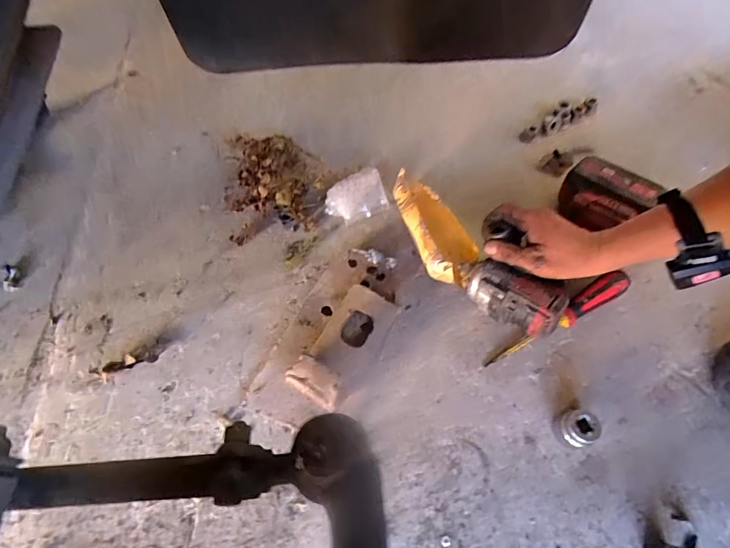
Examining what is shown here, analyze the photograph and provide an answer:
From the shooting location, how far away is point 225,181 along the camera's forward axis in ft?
2.180

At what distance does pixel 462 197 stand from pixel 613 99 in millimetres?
333

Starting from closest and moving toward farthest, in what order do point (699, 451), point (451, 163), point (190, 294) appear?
point (699, 451) → point (190, 294) → point (451, 163)

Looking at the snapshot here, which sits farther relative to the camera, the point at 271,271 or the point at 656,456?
the point at 271,271

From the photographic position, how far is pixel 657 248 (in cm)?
42.3

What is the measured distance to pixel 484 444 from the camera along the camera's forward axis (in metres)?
0.461

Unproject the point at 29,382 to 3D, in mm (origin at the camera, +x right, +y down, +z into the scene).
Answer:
(-454, 146, 538)

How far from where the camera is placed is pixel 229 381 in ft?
1.709

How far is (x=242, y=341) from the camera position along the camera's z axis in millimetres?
543

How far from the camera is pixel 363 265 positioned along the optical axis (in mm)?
575

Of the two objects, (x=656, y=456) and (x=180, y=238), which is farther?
(x=180, y=238)

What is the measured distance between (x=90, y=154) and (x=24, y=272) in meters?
0.247

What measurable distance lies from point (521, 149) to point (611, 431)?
17.39 inches

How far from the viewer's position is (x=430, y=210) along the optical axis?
0.621m

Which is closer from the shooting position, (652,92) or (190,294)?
(190,294)

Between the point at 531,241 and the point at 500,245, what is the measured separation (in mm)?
35

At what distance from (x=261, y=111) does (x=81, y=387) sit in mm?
534

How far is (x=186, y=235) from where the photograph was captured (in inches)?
24.50

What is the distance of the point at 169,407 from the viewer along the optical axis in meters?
0.509

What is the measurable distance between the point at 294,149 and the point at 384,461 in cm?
47.1

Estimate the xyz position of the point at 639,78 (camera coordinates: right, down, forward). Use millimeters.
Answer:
(491, -349, 710)

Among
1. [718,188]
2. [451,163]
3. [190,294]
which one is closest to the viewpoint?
[718,188]

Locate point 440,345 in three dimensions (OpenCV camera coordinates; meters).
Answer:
(0.100, 0.093, 0.521)
